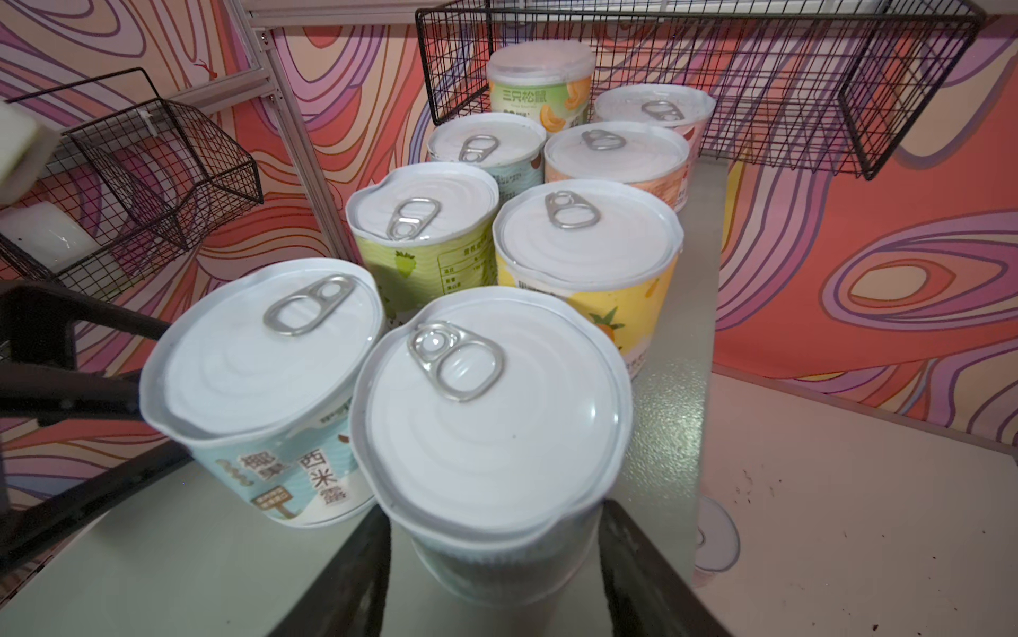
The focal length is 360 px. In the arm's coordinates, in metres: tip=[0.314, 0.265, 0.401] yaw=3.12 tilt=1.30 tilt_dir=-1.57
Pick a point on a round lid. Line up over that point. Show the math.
Round lid: at (716, 535)
Where the gripper would land: (484, 520)
Offset right in the picture ≈ 0.218 m
Offset up in the picture ≈ 0.093 m (measured in the arm's xy plane; from this camera angle, the point appears below the landing spot)
Picture right, in the arm's axes = (cos(yaw), sin(yaw)) = (cos(3.12), sin(3.12)) = (-1.000, 0.022)
Picture up, in the arm's axes = (-sin(yaw), cos(yaw)) = (-0.022, -1.000)
Move = offset right × picture right + offset up × picture up = 0.218 × (-1.000, 0.022) + 0.093 × (-0.022, -1.000) = (-0.220, -0.088) m
New position = tip + move = (0.314, 0.265) + (-0.220, -0.088) = (0.094, 0.177) m
Length of the move = √((-0.220)² + (-0.088)²) = 0.237 m
Lined up before moving (within 0.02 m)? 0.237 ≥ 0.02, so no
